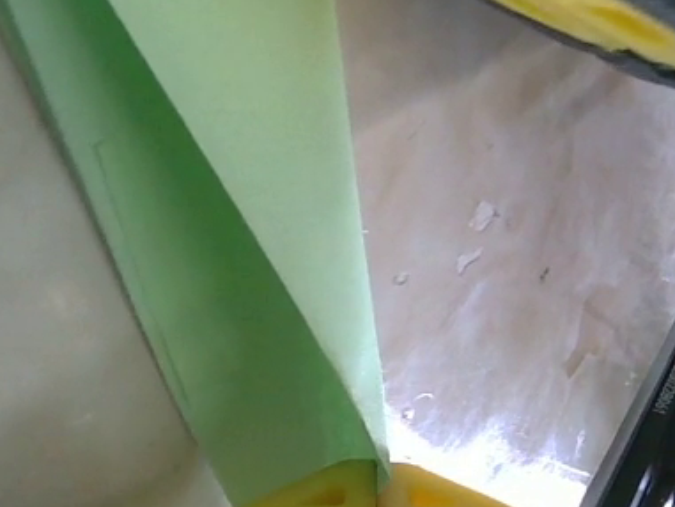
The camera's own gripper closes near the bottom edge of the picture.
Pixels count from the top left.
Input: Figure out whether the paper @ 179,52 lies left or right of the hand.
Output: left
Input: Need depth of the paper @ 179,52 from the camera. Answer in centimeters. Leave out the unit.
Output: 7.1
